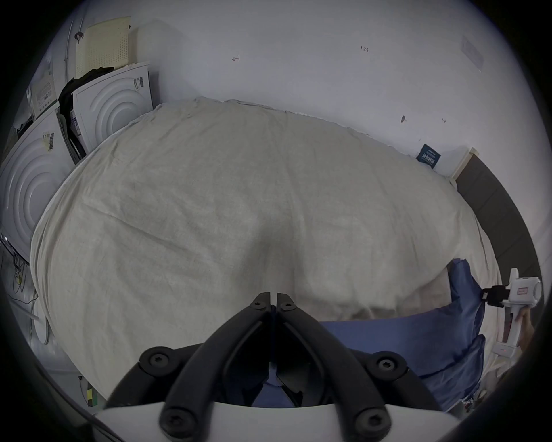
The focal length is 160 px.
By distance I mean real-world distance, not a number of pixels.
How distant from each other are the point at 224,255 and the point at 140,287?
134 millimetres

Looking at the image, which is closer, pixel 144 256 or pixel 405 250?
pixel 144 256

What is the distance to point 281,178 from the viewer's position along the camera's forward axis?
32.0 centimetres

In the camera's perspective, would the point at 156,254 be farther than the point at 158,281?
Yes

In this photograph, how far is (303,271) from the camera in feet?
0.701

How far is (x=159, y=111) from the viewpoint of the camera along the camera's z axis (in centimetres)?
56.2

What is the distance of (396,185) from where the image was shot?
409 mm

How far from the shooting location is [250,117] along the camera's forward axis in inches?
21.17

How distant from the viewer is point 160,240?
0.207 m

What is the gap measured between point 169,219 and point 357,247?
0.314 m

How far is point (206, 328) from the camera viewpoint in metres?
0.156

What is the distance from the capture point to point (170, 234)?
21.6 centimetres

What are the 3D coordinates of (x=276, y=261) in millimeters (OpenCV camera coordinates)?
(1, 53, 217)

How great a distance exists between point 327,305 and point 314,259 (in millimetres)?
68

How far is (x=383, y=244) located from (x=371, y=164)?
318 mm

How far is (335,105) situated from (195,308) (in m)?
0.986

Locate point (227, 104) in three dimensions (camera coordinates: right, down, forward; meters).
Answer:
(-0.242, -0.586, 0.654)

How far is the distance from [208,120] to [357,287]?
64.5 centimetres

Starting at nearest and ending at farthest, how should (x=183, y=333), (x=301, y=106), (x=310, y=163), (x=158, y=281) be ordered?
1. (x=183, y=333)
2. (x=158, y=281)
3. (x=310, y=163)
4. (x=301, y=106)

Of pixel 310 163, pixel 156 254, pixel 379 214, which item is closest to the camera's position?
pixel 156 254

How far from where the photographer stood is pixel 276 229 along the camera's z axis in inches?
9.73

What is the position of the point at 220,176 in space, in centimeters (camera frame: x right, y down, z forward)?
(-11.0, -9.0, 30.2)

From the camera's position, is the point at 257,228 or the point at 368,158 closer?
the point at 257,228
